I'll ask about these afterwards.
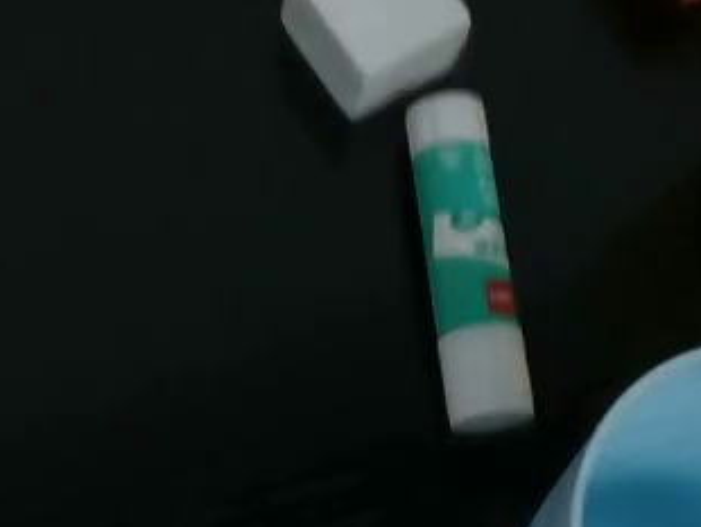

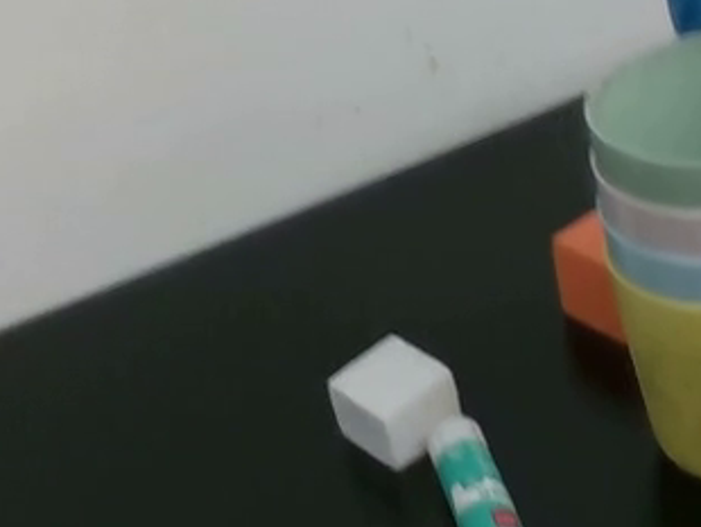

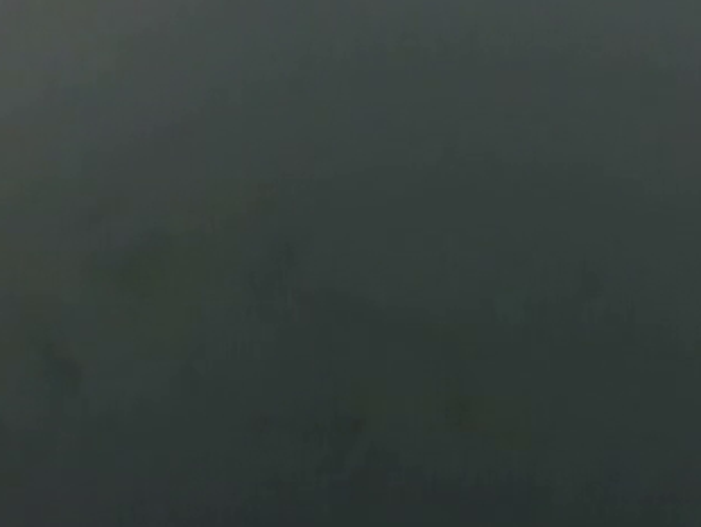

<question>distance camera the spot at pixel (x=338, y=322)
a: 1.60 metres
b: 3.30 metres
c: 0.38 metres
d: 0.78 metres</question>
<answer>c</answer>
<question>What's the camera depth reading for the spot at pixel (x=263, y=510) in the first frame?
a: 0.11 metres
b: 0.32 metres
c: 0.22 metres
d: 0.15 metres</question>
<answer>b</answer>
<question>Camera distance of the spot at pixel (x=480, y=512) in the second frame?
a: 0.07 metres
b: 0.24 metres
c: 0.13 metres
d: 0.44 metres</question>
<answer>d</answer>
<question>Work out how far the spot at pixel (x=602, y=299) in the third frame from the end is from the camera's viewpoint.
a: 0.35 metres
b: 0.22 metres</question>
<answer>a</answer>
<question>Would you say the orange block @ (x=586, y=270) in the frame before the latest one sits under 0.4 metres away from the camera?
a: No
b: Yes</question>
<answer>a</answer>
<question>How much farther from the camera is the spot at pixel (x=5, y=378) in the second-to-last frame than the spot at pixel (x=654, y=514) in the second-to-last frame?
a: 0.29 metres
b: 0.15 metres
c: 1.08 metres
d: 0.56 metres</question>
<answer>b</answer>
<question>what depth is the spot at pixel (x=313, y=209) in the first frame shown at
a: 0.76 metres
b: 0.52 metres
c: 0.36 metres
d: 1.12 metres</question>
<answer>c</answer>
